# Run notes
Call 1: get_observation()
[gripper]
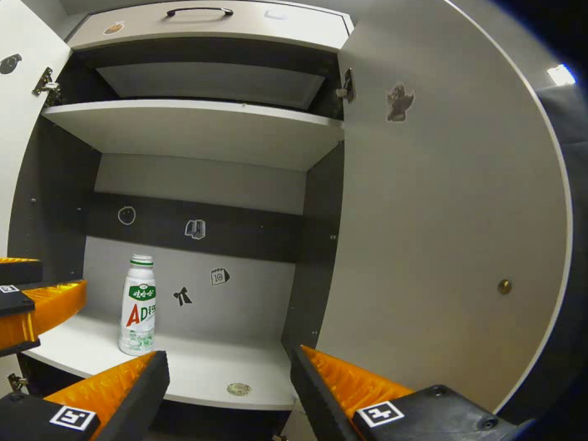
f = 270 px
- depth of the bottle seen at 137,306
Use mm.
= 331
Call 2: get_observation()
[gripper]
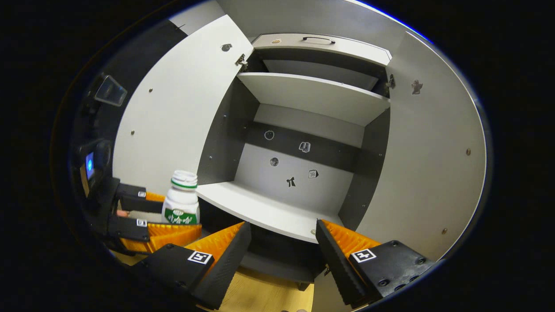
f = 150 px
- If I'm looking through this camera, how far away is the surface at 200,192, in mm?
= 353
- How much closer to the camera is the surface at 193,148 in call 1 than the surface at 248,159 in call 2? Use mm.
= 130
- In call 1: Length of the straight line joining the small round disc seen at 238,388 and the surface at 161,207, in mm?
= 424
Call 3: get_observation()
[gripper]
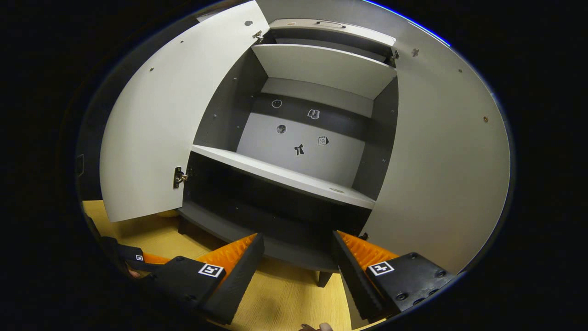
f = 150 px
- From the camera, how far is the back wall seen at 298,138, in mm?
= 538
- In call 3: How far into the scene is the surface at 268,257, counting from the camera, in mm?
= 291
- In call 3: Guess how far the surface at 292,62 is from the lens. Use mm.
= 408
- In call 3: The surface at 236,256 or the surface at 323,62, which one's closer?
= surface at 236,256
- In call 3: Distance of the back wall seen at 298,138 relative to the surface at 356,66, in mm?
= 373
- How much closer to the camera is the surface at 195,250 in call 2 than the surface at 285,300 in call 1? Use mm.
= 484
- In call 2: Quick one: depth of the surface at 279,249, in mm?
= 447
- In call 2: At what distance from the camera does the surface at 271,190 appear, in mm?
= 570
